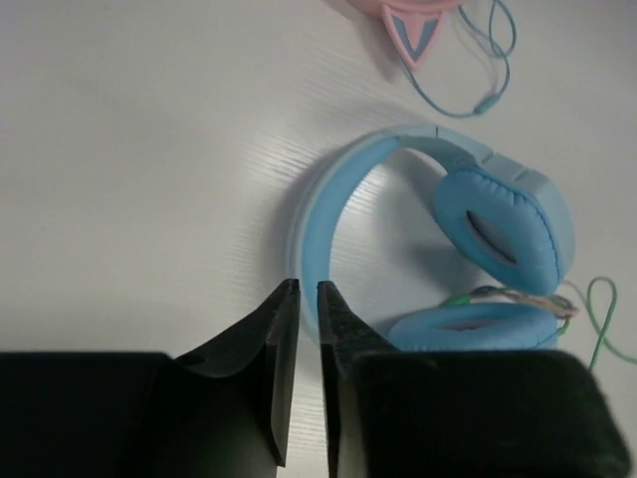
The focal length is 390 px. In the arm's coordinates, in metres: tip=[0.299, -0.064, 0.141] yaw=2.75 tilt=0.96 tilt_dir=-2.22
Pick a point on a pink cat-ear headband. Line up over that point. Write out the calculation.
Pink cat-ear headband: at (414, 22)
Spot straight below the gripper: (247, 272)
Offset right in the image ≈ 0.118 m
Offset up in the image ≈ 0.184 m
Image right, in the arm's axes = (cos(yaw), sin(yaw)) = (cos(2.75), sin(2.75)) = (-0.924, 0.382)
Image up, in the arm's axes = (-sin(yaw), cos(yaw)) = (-0.382, -0.924)
Move = offset right × image right + offset up × image up = 0.118 × (-0.924, 0.382) + 0.184 × (-0.382, -0.924) = (-0.179, -0.125) m
Goal = tip + move = (0.299, -0.064) + (-0.179, -0.125) = (0.120, -0.189) m
Length of the move = √((-0.179)² + (-0.125)²) = 0.218 m
Lined up before the move (within 0.02 m)? 0.218 ≥ 0.02, so no
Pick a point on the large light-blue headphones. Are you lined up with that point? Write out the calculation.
Large light-blue headphones: at (501, 211)
Spot straight below the gripper: (247, 272)
Offset right in the image ≈ 0.150 m
Offset up in the image ≈ 0.039 m
Image right, in the arm's axes = (cos(yaw), sin(yaw)) = (cos(2.75), sin(2.75)) = (-0.924, 0.382)
Image up, in the arm's axes = (-sin(yaw), cos(yaw)) = (-0.382, -0.924)
Move = offset right × image right + offset up × image up = 0.150 × (-0.924, 0.382) + 0.039 × (-0.382, -0.924) = (-0.153, 0.021) m
Goal = tip + move = (0.299, -0.064) + (-0.153, 0.021) = (0.146, -0.043) m
Length of the move = √((-0.153)² + 0.021²) = 0.154 m
Lined up (within 0.02 m)? 0.154 ≥ 0.02, so no
